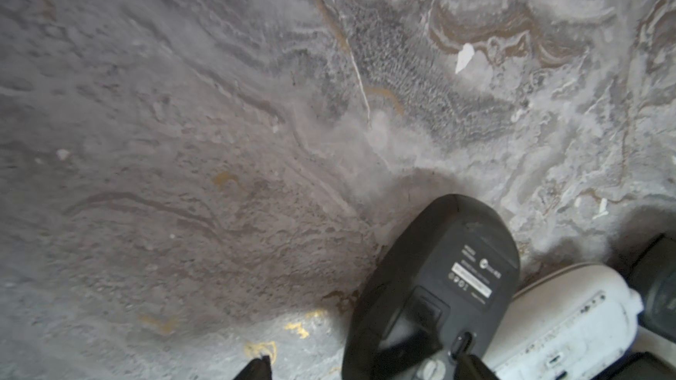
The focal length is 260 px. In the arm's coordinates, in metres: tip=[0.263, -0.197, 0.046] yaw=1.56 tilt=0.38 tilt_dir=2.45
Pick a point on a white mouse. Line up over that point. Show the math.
White mouse: at (560, 326)
Going straight down, the gripper lands at: (361, 357)
Error right in the picture ≈ 0.100 m
Error up in the picture ≈ -0.005 m, ignoring height (the point only appears above the landing spot because of the viewpoint)
Picture right, in the arm's axes = (cos(yaw), sin(yaw)) = (cos(1.56), sin(1.56)) = (0.011, 1.000)
Picture up, in the arm's axes = (-sin(yaw), cos(yaw)) = (-1.000, 0.011)
Move = error right × picture right + error up × picture up = 0.100 × (0.011, 1.000) + (-0.005) × (-1.000, 0.011) = (0.006, 0.100) m
New position = tip + move = (0.263, -0.197) + (0.006, 0.100) = (0.269, -0.097) m
Distance to move = √(0.006² + 0.100²) = 0.100 m
Lined up before the move (within 0.02 m)? 0.100 ≥ 0.02, so no
